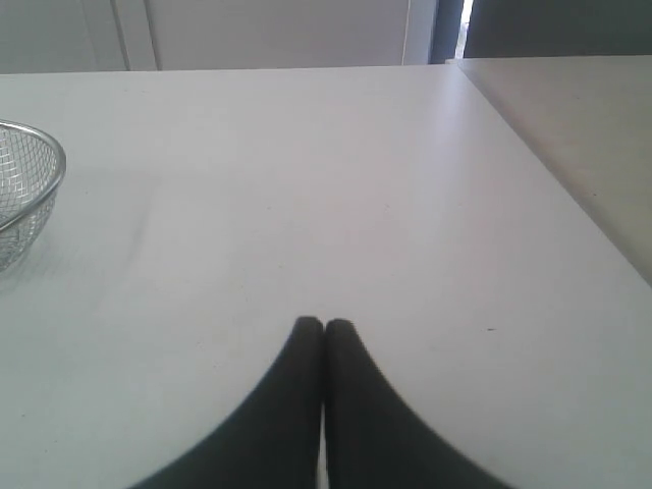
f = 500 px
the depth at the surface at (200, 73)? Around 67.1cm
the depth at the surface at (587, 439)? Around 25.5cm
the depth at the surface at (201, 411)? Around 27.3cm
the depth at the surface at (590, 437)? Around 25.6cm
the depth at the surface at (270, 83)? Around 64.5cm
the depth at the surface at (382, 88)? Around 62.5cm
